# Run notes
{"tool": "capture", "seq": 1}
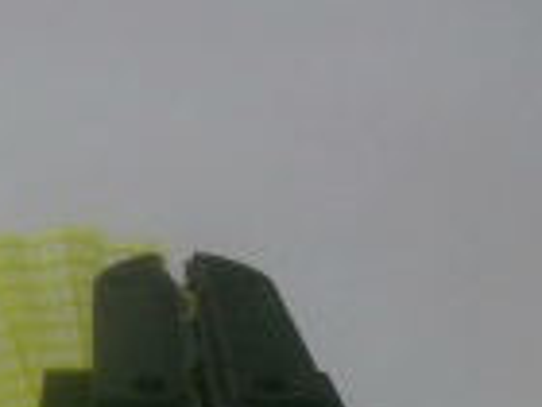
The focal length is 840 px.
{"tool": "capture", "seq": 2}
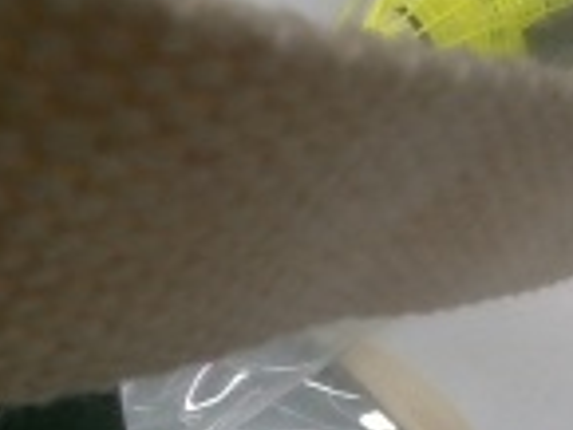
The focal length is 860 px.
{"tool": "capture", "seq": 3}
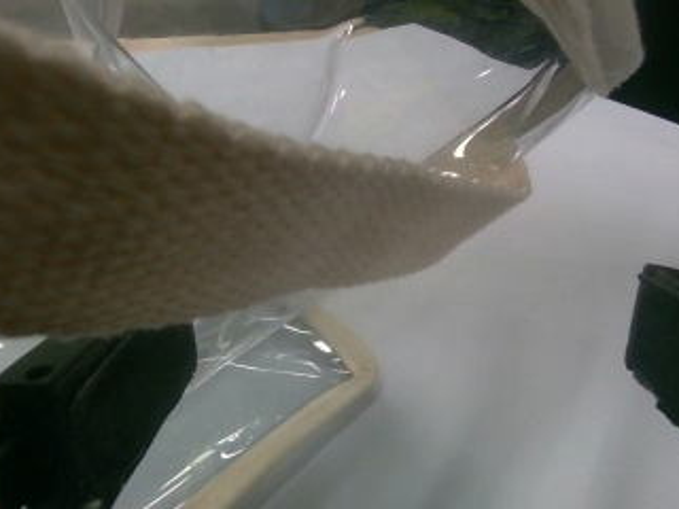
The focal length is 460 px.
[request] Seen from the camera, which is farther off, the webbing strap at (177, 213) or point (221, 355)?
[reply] Point (221, 355).
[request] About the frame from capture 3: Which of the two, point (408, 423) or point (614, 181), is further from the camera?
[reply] Point (614, 181).
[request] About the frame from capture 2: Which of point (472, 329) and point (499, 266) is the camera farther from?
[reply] Point (472, 329).
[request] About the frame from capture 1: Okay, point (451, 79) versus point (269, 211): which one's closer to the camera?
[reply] Point (269, 211).
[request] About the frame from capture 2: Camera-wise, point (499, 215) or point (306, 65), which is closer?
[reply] Point (306, 65).
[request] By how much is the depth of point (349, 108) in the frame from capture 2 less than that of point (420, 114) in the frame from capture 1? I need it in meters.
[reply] 0.286 meters.
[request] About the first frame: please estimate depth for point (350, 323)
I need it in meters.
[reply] 0.230 meters.
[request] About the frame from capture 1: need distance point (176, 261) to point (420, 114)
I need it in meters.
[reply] 0.129 meters.
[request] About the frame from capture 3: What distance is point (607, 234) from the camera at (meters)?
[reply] 0.299 meters.
